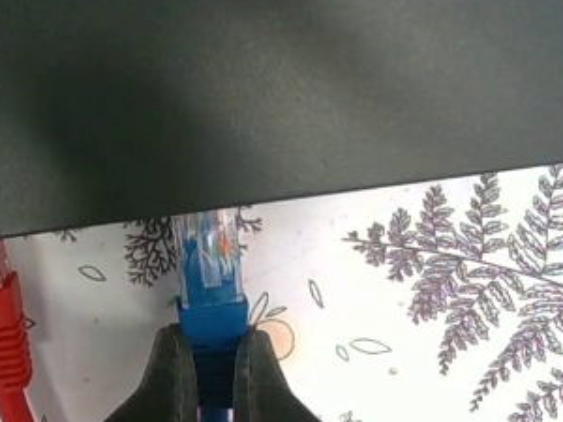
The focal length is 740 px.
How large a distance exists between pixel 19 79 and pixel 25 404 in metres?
0.07

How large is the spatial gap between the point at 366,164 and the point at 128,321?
6.3 centimetres

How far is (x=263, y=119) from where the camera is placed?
12.0 cm

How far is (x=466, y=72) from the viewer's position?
0.403 ft

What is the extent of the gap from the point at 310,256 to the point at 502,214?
0.04 meters

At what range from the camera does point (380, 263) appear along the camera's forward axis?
0.518 feet

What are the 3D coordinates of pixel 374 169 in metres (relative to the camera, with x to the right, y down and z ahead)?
(0.015, -0.007, 0.125)

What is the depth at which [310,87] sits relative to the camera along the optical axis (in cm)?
12.0

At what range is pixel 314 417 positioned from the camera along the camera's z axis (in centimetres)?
9.7

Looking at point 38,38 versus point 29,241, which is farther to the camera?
point 29,241

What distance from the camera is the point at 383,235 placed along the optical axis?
0.513 ft

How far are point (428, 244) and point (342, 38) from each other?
0.186ft

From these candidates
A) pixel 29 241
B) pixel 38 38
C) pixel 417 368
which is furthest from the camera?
pixel 417 368

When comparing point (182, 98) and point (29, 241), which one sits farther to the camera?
point (29, 241)

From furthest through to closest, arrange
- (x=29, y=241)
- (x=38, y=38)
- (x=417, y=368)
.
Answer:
(x=417, y=368), (x=29, y=241), (x=38, y=38)

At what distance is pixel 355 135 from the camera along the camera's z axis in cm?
12.3

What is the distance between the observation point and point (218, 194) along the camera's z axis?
0.402ft

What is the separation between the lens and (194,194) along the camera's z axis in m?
0.12

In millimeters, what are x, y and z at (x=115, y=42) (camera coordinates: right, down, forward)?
(-26, -26, 114)

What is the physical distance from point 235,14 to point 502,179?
71 millimetres

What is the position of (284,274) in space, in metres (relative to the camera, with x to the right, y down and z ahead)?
(0.000, 0.014, 0.155)

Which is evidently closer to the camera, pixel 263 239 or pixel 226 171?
pixel 226 171

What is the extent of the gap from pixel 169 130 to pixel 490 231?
0.08 meters
